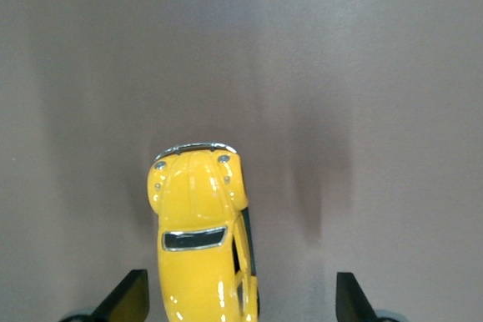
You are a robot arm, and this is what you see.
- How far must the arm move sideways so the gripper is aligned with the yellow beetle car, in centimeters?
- 2.0 cm left.
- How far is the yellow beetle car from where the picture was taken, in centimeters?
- Approx. 14.1 cm.
